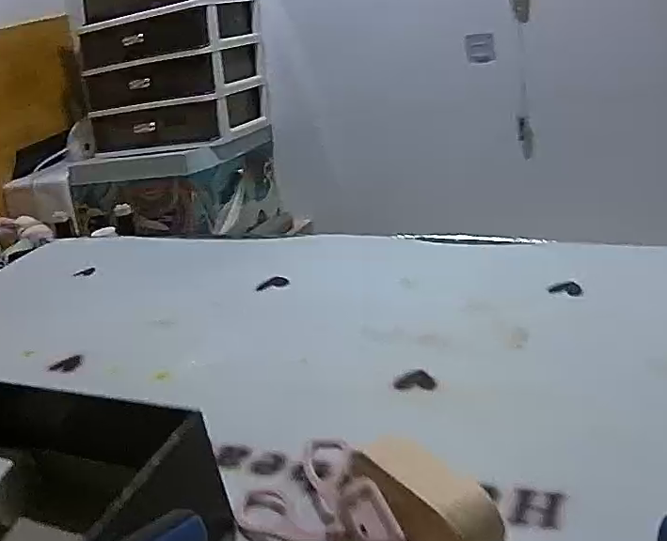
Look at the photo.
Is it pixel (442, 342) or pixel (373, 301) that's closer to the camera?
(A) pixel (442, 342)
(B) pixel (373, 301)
(A)
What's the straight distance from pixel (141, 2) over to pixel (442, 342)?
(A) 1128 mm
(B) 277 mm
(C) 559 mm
(A)
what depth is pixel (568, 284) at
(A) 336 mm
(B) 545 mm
(B)
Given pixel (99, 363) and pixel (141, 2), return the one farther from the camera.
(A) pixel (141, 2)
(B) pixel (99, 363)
(A)
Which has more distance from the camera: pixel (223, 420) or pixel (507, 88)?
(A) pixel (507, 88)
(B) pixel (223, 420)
(A)
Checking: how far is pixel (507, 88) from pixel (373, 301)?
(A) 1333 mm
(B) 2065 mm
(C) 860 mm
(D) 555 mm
(C)
